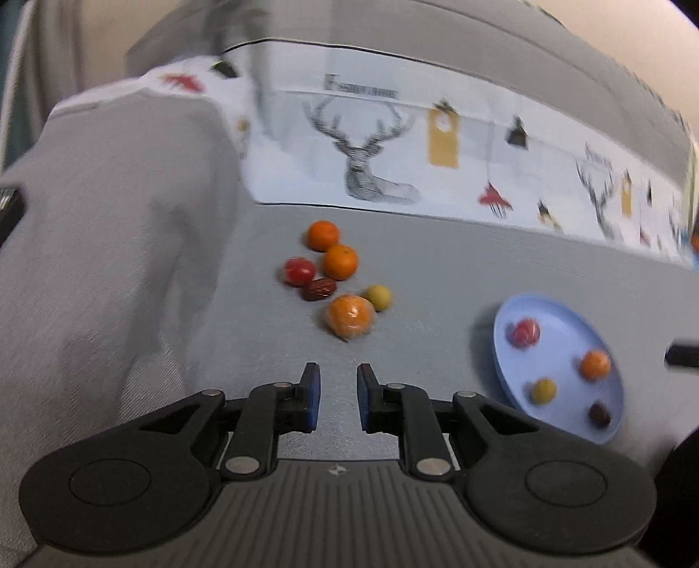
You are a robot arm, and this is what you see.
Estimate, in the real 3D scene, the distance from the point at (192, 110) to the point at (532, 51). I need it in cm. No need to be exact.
It comes to 65 cm.
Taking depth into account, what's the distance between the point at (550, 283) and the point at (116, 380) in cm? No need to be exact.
Around 51 cm, point to point.
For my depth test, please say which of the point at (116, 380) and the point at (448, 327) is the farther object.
The point at (448, 327) is farther.
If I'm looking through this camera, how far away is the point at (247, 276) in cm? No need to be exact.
The depth is 33 cm.
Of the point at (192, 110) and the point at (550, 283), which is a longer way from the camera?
Farther: the point at (550, 283)
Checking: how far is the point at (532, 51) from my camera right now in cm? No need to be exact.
44 cm or so.
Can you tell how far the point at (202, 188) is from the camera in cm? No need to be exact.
The point at (202, 188) sits about 25 cm away.
